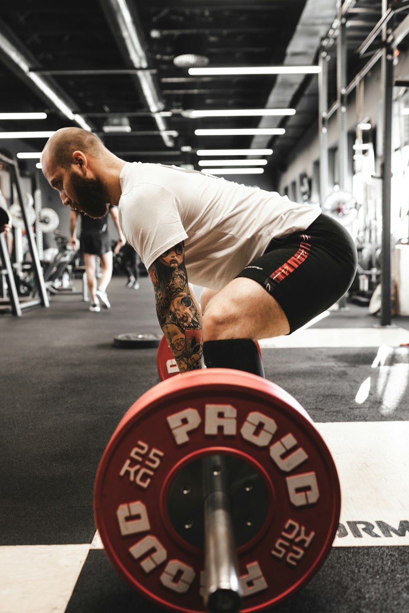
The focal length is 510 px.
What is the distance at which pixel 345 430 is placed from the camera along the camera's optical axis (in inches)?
66.4

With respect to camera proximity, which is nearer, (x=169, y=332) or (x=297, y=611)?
(x=297, y=611)

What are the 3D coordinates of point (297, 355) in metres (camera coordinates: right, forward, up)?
(0.55, 3.05, -0.29)

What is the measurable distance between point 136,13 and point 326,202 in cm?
346

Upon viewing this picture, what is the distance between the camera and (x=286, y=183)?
15594 millimetres

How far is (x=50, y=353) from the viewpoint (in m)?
3.27

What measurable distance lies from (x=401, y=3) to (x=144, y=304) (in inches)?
162

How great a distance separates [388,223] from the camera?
12.7 feet

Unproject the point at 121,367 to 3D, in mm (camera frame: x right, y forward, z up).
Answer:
(-449, 2773, -327)

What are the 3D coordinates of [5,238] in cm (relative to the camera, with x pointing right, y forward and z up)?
(-193, 500, 67)

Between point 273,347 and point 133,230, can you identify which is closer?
point 133,230

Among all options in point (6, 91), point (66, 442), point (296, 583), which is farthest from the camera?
point (6, 91)

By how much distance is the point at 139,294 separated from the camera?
8.06 meters

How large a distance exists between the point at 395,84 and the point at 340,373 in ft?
7.95

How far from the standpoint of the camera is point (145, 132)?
10.6 metres

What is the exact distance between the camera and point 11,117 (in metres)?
8.62

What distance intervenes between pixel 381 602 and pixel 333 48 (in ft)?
26.9

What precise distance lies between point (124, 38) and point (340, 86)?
291 centimetres

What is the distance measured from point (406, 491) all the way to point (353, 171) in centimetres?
854

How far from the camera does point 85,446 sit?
62.7 inches

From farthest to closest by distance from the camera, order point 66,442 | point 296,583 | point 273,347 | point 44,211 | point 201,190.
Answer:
point 44,211
point 273,347
point 66,442
point 201,190
point 296,583

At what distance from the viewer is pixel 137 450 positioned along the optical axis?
76cm

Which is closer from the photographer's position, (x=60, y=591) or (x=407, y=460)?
(x=60, y=591)
